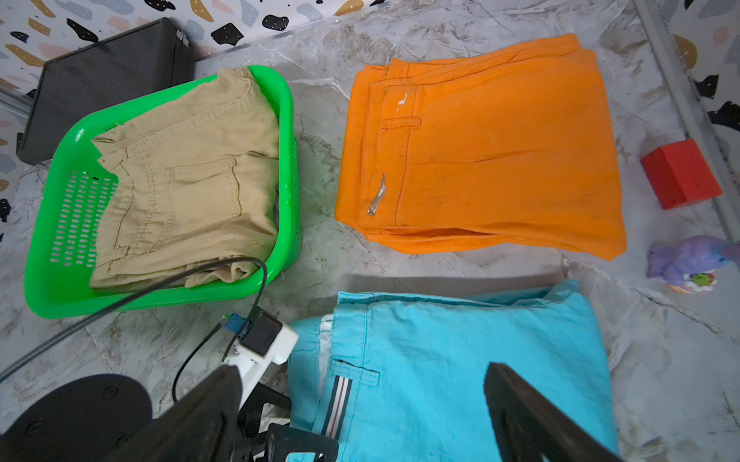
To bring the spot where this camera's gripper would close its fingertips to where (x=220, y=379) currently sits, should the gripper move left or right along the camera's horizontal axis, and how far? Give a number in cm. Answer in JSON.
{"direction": "left", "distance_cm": 4.7}

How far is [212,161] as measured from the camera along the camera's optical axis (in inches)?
13.66

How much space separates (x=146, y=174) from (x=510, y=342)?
1.652ft

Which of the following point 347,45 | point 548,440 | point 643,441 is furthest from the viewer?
point 347,45

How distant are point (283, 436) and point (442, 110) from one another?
0.359m

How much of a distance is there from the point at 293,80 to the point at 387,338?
0.404 m

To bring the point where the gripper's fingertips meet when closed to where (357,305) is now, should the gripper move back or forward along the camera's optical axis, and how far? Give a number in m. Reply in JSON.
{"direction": "forward", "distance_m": 0.189}

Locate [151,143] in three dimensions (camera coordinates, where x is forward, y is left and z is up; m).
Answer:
(0.362, 0.299, 0.113)

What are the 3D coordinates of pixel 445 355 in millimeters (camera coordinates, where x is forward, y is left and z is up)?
(258, -80, -117)

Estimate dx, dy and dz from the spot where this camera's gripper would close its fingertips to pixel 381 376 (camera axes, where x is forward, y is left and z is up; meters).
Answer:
(0.173, -0.016, -0.091)

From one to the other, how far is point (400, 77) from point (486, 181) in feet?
0.606

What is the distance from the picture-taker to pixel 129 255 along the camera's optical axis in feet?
1.089

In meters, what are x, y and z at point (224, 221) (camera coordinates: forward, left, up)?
(0.320, 0.174, 0.009)

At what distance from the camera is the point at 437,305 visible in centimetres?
27.0

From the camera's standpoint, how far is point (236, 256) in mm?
266

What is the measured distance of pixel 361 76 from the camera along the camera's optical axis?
374mm

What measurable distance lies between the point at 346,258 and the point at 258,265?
11.1 cm

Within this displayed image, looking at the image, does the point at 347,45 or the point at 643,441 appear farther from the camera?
the point at 347,45

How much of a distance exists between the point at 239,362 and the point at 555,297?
11.47 inches

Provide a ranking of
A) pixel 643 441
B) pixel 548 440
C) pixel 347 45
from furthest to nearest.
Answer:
pixel 347 45 → pixel 643 441 → pixel 548 440

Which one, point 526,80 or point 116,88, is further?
point 116,88

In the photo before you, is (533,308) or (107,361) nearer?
(533,308)

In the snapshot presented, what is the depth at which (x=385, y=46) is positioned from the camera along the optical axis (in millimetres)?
406

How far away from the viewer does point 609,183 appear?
24.7 cm

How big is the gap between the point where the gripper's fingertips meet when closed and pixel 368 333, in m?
0.182

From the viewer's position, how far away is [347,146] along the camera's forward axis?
0.353 m

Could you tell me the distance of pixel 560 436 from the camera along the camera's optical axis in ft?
0.205
